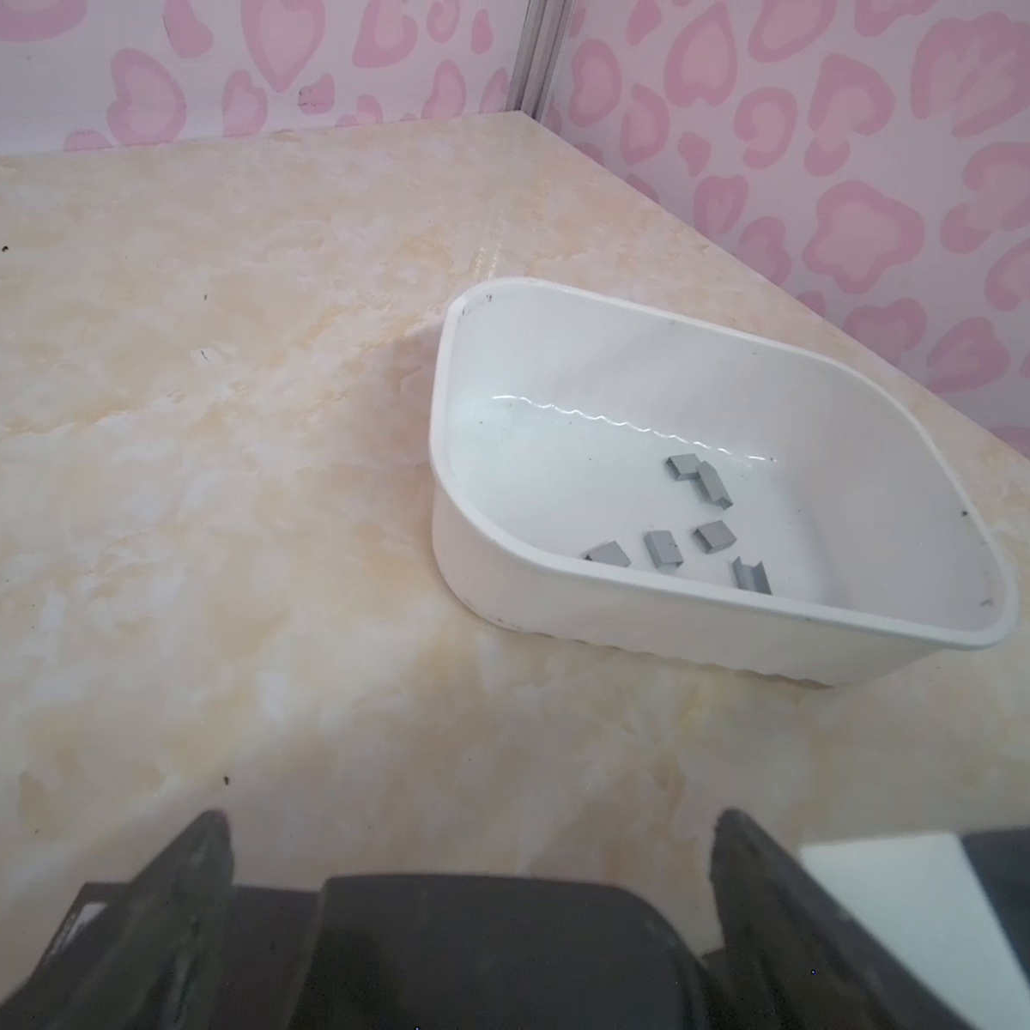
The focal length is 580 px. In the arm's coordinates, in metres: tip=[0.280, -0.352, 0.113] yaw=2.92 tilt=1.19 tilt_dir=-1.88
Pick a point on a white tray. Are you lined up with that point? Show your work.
White tray: at (646, 625)
Going straight down, the gripper lands at: (381, 938)
Gap right in the image ~ 0.087 m
Gap up in the image ~ 0.089 m
Image right, in the arm's axes = (cos(yaw), sin(yaw)) = (cos(2.92), sin(2.92)) = (-0.976, 0.220)
Image up, in the arm's axes = (-sin(yaw), cos(yaw)) = (-0.220, -0.976)
Move = gap right * image right + gap up * image up = 0.087 * (-0.976, 0.220) + 0.089 * (-0.220, -0.976) = (-0.104, -0.068) m
New position = tip + move = (0.280, -0.352) + (-0.104, -0.068) = (0.176, -0.420) m
Distance to move = sqrt((-0.104)**2 + (-0.068)**2) = 0.124 m
Lined up (within 0.02 m)? 0.124 >= 0.02, so no
